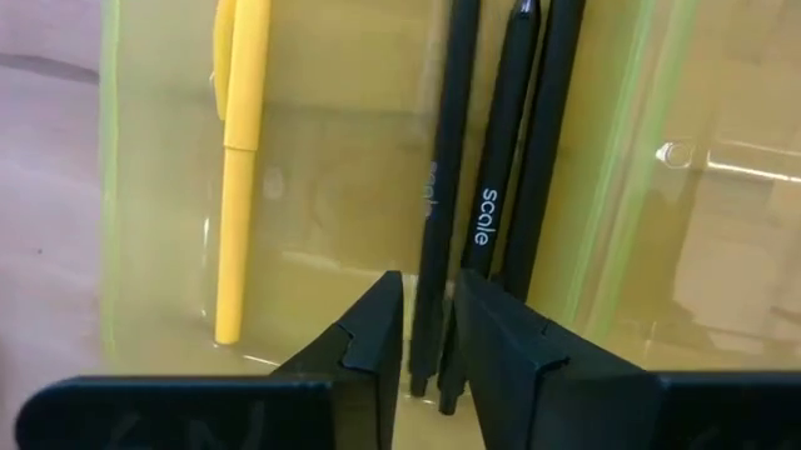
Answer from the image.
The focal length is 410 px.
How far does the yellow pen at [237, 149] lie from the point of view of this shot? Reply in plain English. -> The camera is 5.7 in from the yellow pen at [237, 149].
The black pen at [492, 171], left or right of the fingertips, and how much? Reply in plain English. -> Estimate: 0.7 in right.
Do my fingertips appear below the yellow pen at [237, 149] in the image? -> Yes.
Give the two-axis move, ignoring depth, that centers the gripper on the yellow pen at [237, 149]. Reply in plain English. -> 2.7 in left and 1.2 in up in the gripper frame.
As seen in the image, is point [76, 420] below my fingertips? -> Yes.
